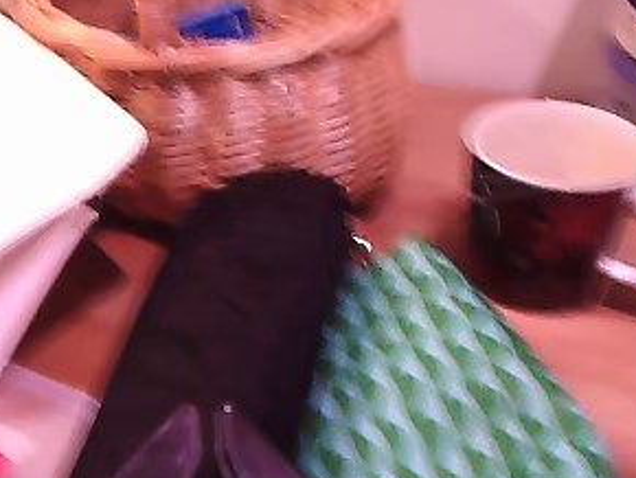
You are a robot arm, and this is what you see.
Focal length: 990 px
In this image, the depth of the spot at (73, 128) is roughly 44.6 centimetres.
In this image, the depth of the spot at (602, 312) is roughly 50.9 centimetres.
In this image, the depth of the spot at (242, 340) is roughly 38.5 centimetres.
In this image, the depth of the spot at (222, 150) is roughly 49.2 centimetres.
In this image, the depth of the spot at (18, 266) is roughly 42.5 centimetres.
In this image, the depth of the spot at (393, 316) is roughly 42.6 centimetres.
